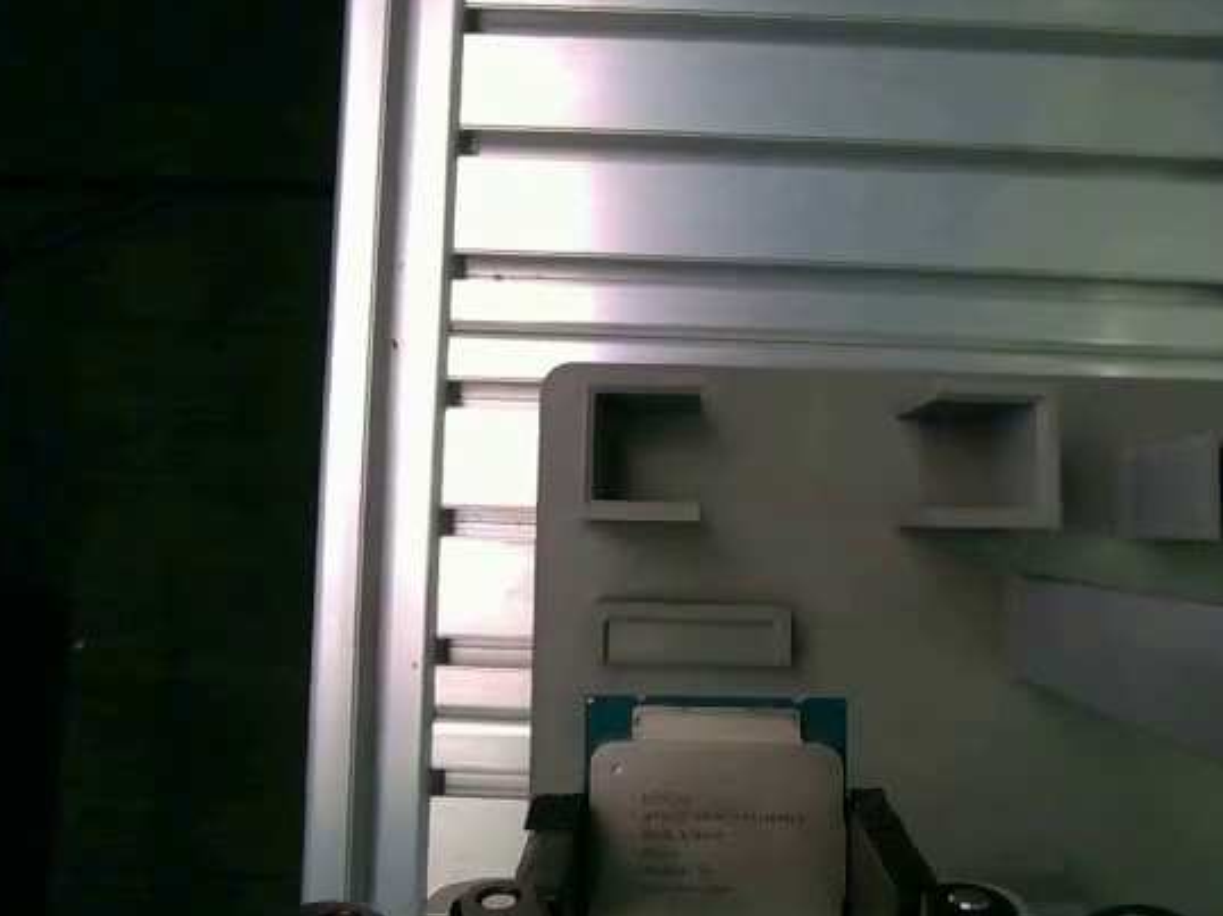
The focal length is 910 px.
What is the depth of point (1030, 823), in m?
0.27
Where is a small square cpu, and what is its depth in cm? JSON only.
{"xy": [717, 796], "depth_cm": 14.9}
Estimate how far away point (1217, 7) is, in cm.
28.6
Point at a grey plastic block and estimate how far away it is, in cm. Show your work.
Location: (642, 635)
Endpoints: (598, 635), (789, 635)
Size in pixels = 789 - 598 = 191 px
Real size ≈ 5.5 cm
Depth = focal length * real size / size in pixels = 910 * 5.5 / 191 = 26.2 cm
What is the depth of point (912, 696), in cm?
27.1
